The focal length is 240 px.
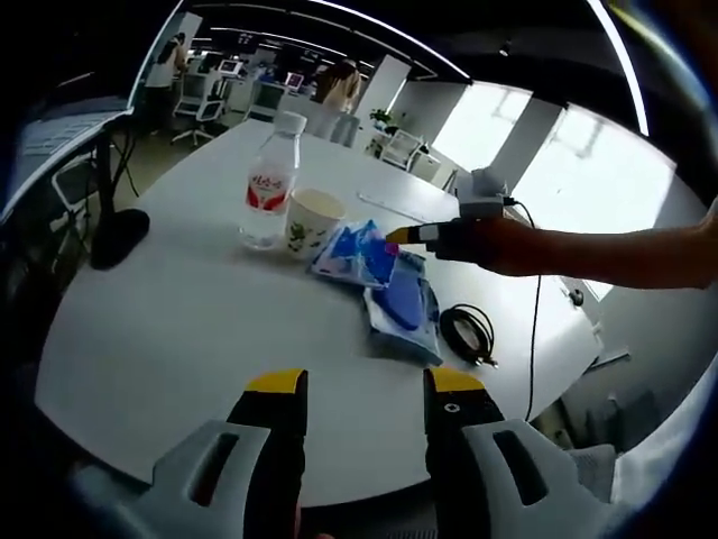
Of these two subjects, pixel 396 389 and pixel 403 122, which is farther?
pixel 403 122

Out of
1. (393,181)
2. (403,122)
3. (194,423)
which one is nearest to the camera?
(194,423)

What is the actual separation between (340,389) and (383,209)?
0.470 meters

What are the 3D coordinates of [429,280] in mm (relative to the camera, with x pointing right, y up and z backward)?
(115, -22, -422)

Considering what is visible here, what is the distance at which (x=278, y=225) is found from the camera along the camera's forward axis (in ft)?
0.900

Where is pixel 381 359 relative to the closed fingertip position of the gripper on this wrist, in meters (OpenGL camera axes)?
(0.020, -0.051, -0.124)

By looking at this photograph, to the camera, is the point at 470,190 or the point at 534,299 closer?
the point at 470,190

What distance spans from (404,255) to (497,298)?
0.968 feet

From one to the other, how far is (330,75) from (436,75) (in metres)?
3.708

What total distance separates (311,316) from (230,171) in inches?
14.45

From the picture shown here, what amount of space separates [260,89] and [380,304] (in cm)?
274.7

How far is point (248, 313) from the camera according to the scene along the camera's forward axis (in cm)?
21.4

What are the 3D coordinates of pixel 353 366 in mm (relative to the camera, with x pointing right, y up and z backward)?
(-12, -100, -227)

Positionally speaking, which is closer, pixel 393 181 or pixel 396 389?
pixel 396 389

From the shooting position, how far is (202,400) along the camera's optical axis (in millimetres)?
132

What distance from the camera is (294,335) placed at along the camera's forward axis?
22.3cm

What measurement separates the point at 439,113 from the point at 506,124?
70.00 inches

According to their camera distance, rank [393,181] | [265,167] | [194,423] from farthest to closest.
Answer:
1. [393,181]
2. [265,167]
3. [194,423]

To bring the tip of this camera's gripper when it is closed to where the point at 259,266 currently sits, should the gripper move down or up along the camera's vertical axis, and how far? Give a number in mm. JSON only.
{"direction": "up", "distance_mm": 52}

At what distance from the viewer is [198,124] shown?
6.268 ft

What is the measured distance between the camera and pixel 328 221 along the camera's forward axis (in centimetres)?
26.9

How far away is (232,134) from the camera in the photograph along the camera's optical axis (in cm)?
57.9

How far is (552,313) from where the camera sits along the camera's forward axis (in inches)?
26.98

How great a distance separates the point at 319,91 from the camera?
2.065 m

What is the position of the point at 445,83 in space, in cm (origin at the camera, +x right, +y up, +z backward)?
(177.7, 410.0, -387.2)

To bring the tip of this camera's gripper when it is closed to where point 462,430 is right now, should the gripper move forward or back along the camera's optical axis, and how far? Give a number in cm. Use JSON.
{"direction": "back", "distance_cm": 6.9}

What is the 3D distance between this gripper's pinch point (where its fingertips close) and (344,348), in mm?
121
